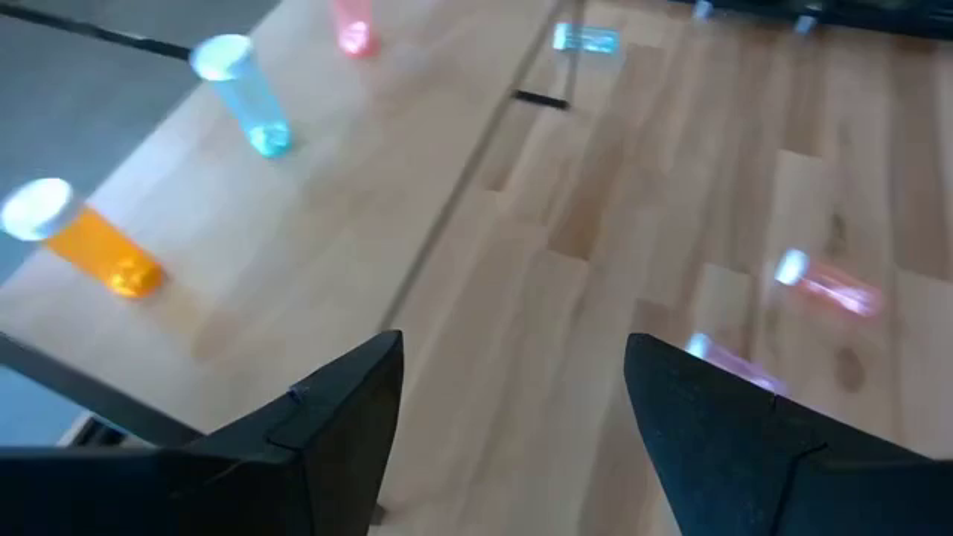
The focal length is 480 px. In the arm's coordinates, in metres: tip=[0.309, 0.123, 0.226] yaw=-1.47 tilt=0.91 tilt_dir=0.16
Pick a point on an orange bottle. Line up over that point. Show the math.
Orange bottle: at (45, 213)
Where the gripper would land: (526, 495)
Offset right in the picture ≈ -0.184 m
Offset up in the picture ≈ 0.076 m
Picture right, in the arm's axes = (cos(yaw), sin(yaw)) = (cos(-1.47), sin(-1.47)) = (0.101, -0.995)
Picture up, in the arm's axes = (-sin(yaw), cos(yaw)) = (0.995, 0.101)
Move = offset right × picture right + offset up × picture up = -0.184 × (0.101, -0.995) + 0.076 × (0.995, 0.101) = (0.057, 0.191) m
Target = tip + move = (0.309, 0.123) + (0.057, 0.191) = (0.366, 0.314) m
Length of the move = √(0.057² + 0.191²) = 0.199 m
Lined up to begin with (within 0.02 m)? 0.199 ≥ 0.02, so no
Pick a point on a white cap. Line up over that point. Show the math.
White cap: at (219, 58)
Where the gripper would land: (526, 495)
Offset right in the picture ≈ -0.136 m
Offset up in the picture ≈ 0.164 m
Picture right, in the arm's axes = (cos(yaw), sin(yaw)) = (cos(-1.47), sin(-1.47)) = (0.101, -0.995)
Picture up, in the arm's axes = (-sin(yaw), cos(yaw)) = (0.995, 0.101)
Move = offset right × picture right + offset up × picture up = -0.136 × (0.101, -0.995) + 0.164 × (0.995, 0.101) = (0.149, 0.152) m
Target = tip + move = (0.309, 0.123) + (0.149, 0.152) = (0.458, 0.275) m
Length of the move = √(0.149² + 0.152²) = 0.213 m
Lined up to begin with (within 0.02 m)? 0.213 ≥ 0.02, so no
